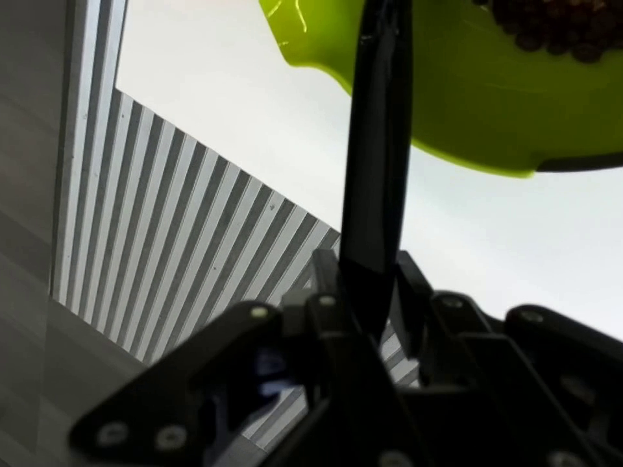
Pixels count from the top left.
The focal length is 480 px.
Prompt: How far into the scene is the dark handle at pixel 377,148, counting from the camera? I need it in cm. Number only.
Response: 13.5

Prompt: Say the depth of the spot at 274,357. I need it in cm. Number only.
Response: 11.8

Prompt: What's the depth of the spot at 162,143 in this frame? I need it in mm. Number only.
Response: 363

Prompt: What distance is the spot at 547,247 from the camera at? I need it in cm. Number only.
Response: 29.1

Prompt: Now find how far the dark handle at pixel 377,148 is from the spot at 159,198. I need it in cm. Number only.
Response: 30.4

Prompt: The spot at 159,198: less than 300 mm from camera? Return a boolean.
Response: False

